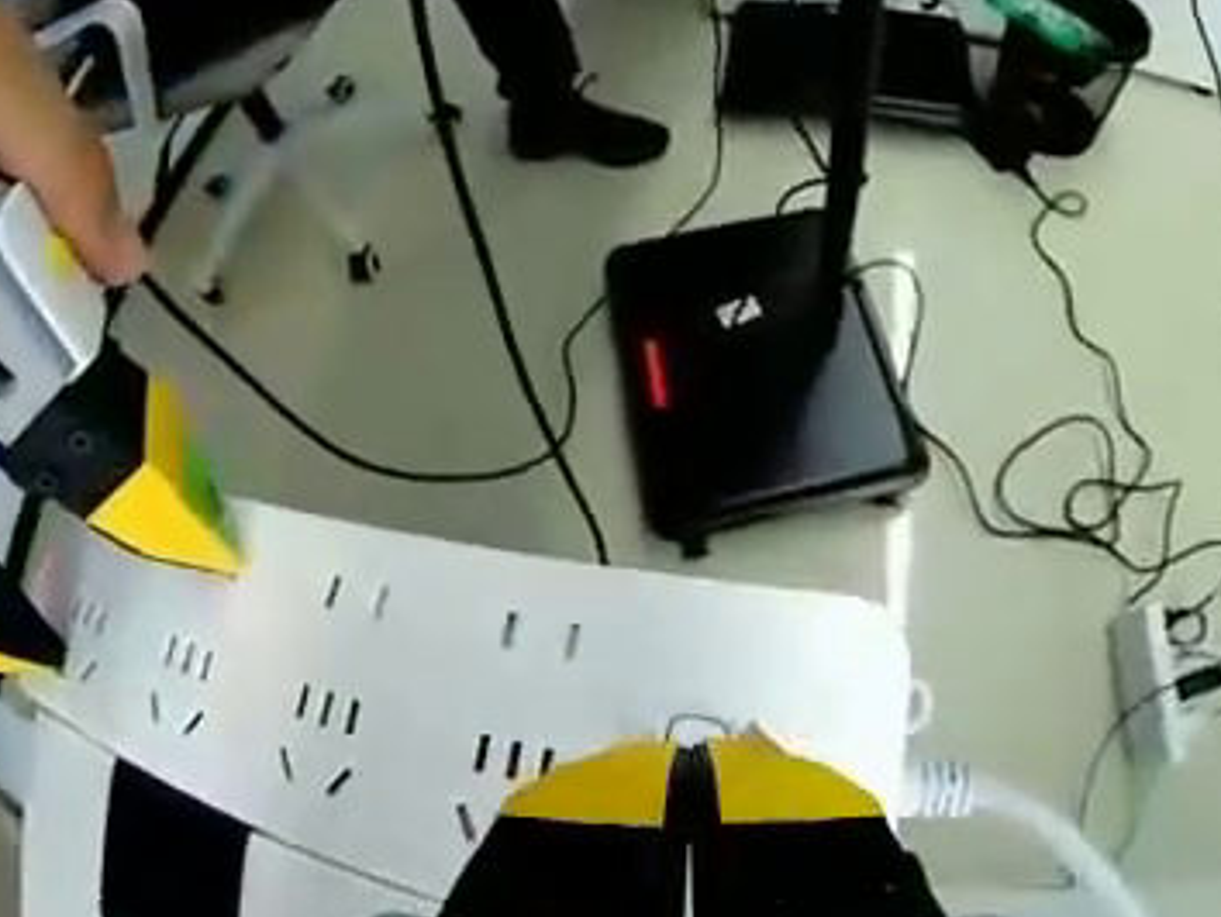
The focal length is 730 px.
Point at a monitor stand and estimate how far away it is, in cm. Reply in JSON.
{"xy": [767, 405], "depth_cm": 92.0}
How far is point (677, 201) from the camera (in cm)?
116.6
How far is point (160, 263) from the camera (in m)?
1.250
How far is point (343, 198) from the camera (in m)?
1.251
